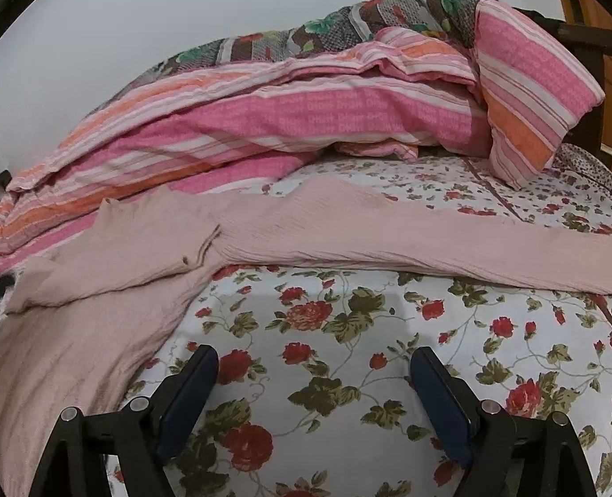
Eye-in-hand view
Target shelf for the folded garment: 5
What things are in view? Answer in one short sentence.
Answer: A pale pink garment, a floral sheet, striped bedding, a patterned blanket and two dark gripper fingers are in view.
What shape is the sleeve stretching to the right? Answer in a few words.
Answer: Long and narrow
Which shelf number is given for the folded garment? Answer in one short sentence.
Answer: The folded garment should go on shelf 5.
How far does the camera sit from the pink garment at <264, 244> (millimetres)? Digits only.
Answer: 196
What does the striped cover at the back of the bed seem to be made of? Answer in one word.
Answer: Fabric
